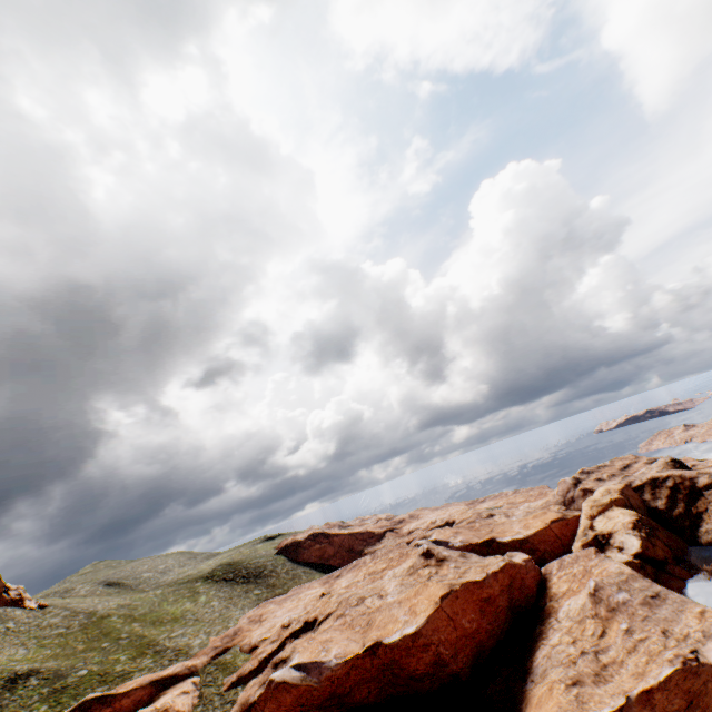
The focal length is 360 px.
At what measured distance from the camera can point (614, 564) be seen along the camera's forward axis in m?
41.4

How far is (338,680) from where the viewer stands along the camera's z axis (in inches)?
1436

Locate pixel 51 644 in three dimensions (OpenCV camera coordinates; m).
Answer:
(-46.21, 43.84, 54.06)

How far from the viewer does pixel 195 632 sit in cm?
5572

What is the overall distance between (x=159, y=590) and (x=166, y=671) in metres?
32.3

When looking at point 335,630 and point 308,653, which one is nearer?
point 308,653

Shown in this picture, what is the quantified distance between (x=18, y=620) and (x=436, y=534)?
73690 mm

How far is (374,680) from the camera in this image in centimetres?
3788

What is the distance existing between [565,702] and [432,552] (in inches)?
1213

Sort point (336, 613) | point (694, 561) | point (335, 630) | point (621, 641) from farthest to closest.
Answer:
point (694, 561) → point (336, 613) → point (335, 630) → point (621, 641)

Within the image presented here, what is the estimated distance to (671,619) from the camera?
3225cm

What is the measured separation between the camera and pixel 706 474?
5672 cm

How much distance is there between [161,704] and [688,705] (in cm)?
4926

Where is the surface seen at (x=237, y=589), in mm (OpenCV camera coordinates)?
(-22964, 45173, 69000)

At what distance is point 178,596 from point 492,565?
194 ft

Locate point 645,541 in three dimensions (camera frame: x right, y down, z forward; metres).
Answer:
(41.62, 26.60, 51.12)

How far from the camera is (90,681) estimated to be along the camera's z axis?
45938mm

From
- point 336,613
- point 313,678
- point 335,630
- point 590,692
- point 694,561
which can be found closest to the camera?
point 590,692

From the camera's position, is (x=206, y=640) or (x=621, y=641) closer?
(x=621, y=641)

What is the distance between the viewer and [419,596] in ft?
144

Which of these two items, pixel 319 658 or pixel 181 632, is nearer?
pixel 319 658

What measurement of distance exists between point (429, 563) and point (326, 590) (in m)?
19.0

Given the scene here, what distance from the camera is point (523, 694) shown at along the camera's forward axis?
34.0m
